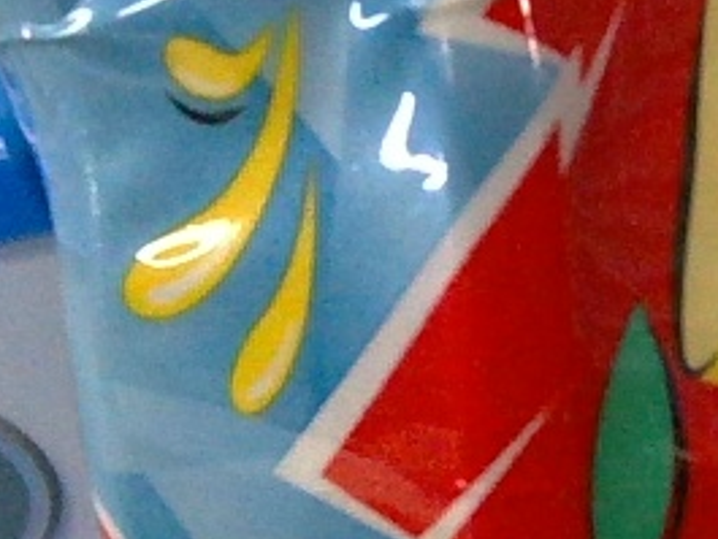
real distance the surface at 312,358 to the surface at 621,510: 19 mm
the surface at 524,377 → the surface at 445,280 length: 7 mm
depth to the surface at 445,280: 56 mm
the surface at 312,358 distance from viewpoint: 58 mm
